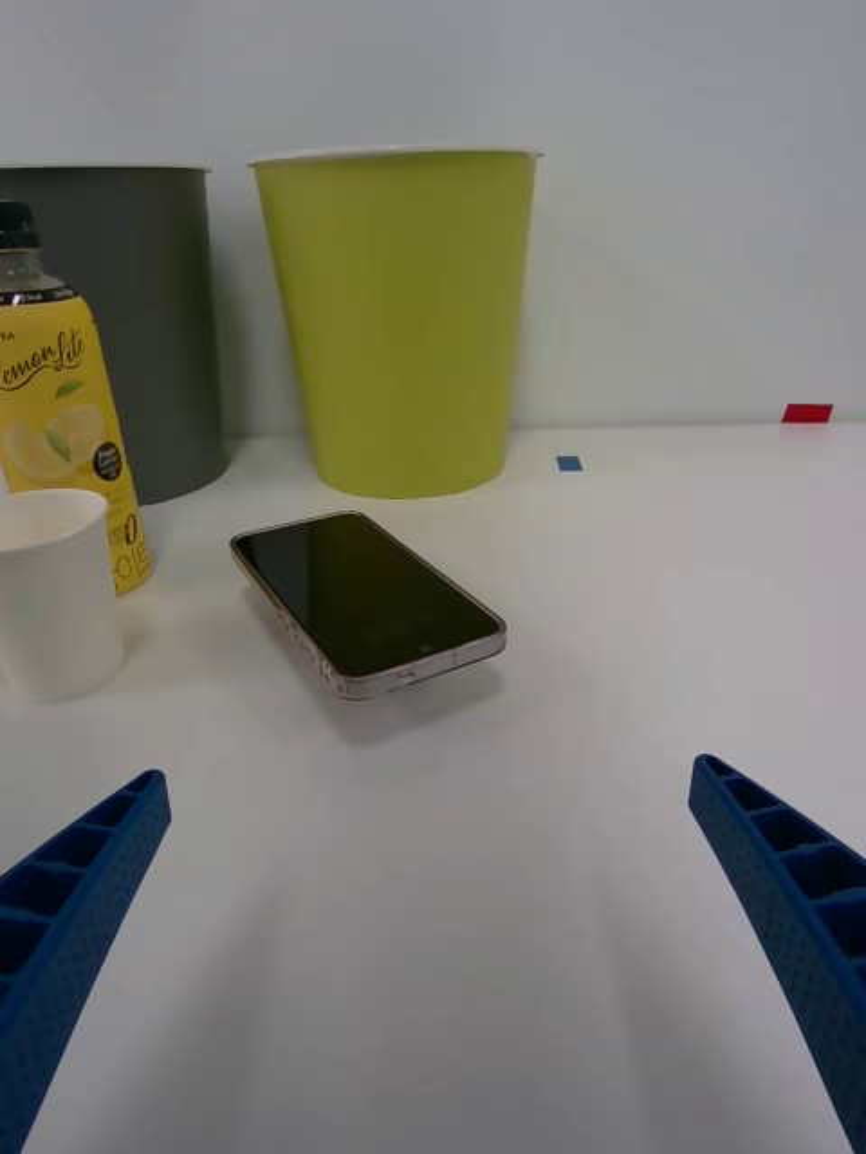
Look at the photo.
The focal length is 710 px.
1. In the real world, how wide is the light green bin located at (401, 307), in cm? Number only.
16.6
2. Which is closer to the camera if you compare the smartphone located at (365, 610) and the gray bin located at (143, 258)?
smartphone
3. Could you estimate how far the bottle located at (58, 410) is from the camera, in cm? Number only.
35.6
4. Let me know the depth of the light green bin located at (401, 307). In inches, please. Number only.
18.3
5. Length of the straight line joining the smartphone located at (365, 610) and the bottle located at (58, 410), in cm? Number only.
19.3
